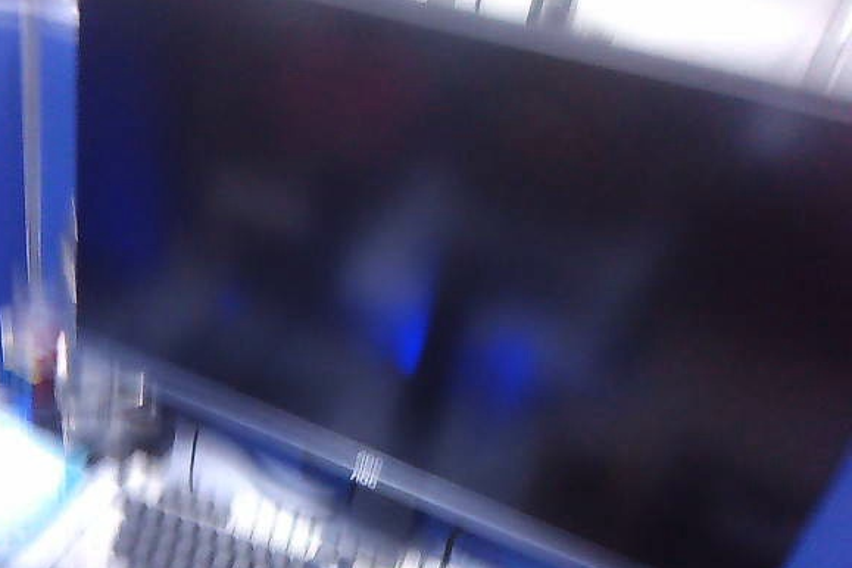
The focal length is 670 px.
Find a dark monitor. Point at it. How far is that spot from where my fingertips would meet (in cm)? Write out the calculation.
Where the fingertips would meet: pixel (327, 561), depth: about 9.6 cm
Dark monitor: pixel (440, 275), depth: about 48.2 cm
Forward = object depth - fingertip depth = 48.2 - 9.6 = 38.6 cm
Right of the fingertips: about 4.6 cm
Down from the fingertips: about -5.5 cm
Total distance = sqrt(forward^2 + right^2 + down^2) = sqrt(38.6^2 + 4.6^2 + (-5.5)^2) = 39.3 cm
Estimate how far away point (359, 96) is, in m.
0.459
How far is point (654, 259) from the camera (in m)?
0.426
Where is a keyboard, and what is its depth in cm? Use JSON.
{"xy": [206, 546], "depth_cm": 62.6}
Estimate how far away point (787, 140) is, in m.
0.380
